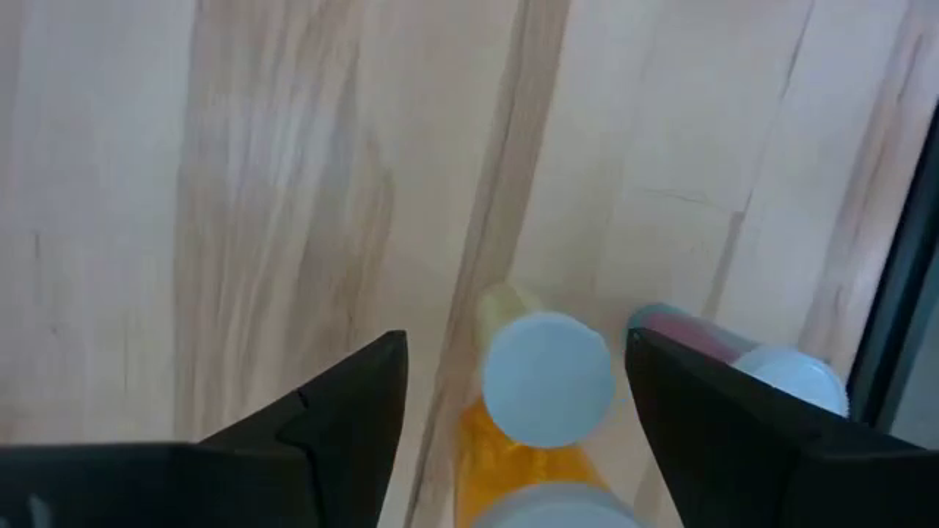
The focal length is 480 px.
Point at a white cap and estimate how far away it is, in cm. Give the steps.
Pixel: (549, 383)
Opposite edges: (548, 313), (548, 446)
Apparent size = 446 - 313 = 133 px
Actual size ≈ 2.6 cm
Depth = focal length * actual size / apparent size = 480 * 2.6 / 133 = 9.4 cm
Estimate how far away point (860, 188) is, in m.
0.157
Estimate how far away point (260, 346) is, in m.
0.148
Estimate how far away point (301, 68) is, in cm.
13.9
